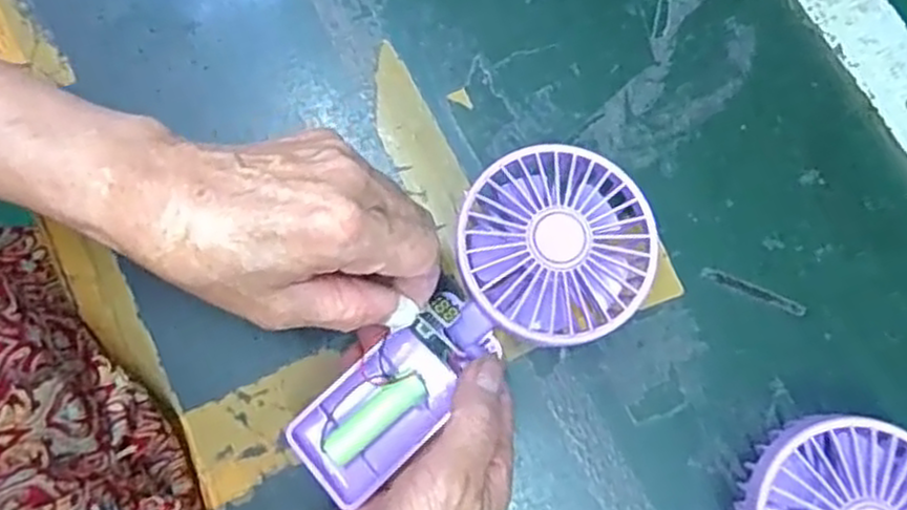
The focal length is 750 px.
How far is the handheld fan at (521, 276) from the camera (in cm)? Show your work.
Endpoints: (285, 434), (640, 189)
Real size: about 18.8 cm
Size in pixels = sqrt((640 - 285)^2 + (434 - 189)^2) = 431 px
Distance = focal length * real size / size in pixels = 750 * 18.8 / 431 = 32.7 cm
